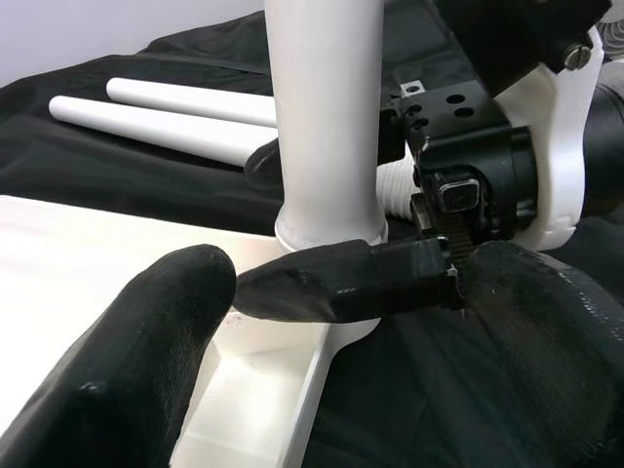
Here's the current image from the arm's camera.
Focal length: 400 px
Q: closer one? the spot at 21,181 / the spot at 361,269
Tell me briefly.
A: Should be the spot at 361,269.
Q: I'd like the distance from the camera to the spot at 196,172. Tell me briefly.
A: About 29.0 centimetres.
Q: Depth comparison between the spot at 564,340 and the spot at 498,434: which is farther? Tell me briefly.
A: The spot at 498,434, I'd say.
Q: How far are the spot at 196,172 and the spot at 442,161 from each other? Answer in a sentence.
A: They're about 21.3 centimetres apart.
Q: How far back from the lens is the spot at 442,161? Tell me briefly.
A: 12.0 centimetres, roughly.
